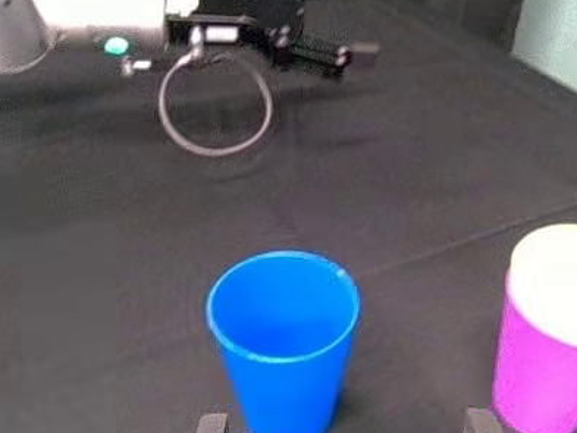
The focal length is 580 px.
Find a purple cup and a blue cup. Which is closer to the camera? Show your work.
Purple cup: pixel (567, 369), depth ≈ 23.6 cm
Blue cup: pixel (281, 345), depth ≈ 29.6 cm
Compare the depths: 23.6 < 29.6
Closer: purple cup
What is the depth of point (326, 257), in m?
0.389
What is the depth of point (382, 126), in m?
0.527
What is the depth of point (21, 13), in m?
0.380
